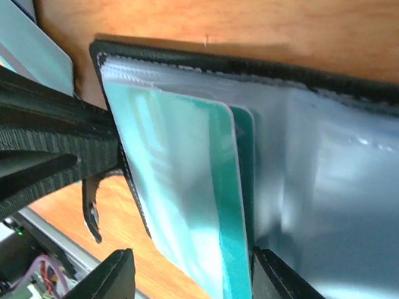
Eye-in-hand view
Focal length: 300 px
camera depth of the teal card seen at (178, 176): 0.097 m
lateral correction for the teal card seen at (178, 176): left: 0.005 m
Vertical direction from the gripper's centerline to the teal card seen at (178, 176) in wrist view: up
